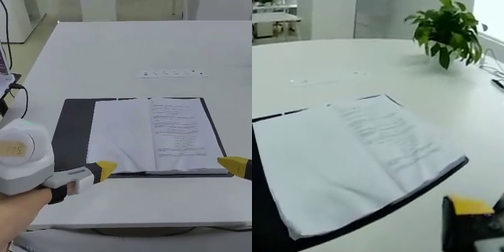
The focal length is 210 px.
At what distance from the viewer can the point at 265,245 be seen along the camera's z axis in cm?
20.7

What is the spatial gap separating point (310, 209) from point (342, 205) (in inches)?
1.81

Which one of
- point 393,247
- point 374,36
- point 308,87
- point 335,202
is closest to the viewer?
point 393,247

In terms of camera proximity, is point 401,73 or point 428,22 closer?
point 401,73

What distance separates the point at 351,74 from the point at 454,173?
1.651 feet

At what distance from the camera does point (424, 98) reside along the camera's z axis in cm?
65.7

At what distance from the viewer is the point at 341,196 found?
0.300 metres

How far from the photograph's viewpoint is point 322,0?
8.036 ft

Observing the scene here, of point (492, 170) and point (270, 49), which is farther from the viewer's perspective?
point (270, 49)

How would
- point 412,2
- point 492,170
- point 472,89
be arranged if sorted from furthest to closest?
point 412,2 > point 472,89 > point 492,170

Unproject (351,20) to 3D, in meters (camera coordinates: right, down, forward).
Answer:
(-0.359, -1.650, 2.942)

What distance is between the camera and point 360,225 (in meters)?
0.272

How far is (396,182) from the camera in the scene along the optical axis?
0.337 metres

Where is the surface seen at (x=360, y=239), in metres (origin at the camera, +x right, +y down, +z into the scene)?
(-0.016, 0.155, 0.253)

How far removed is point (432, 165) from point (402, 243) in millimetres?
166

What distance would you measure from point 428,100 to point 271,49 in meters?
0.779

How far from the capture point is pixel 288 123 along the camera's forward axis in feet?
1.377

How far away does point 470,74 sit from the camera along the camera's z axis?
3.395 ft

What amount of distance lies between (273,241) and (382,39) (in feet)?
4.643

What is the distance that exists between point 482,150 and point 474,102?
301 mm

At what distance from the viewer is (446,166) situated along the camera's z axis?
385 mm

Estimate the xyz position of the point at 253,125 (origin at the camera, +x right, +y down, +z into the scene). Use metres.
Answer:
(-0.268, 0.002, 0.394)

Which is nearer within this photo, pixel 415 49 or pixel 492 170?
pixel 492 170
